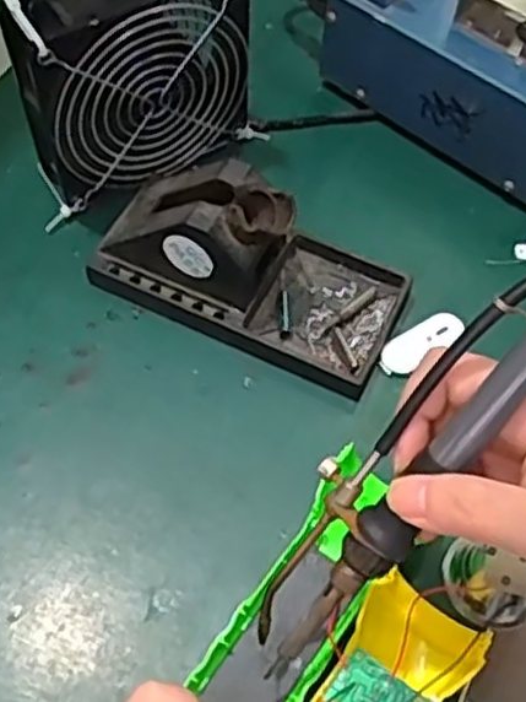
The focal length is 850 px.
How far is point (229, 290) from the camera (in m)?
0.40
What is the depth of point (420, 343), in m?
0.44
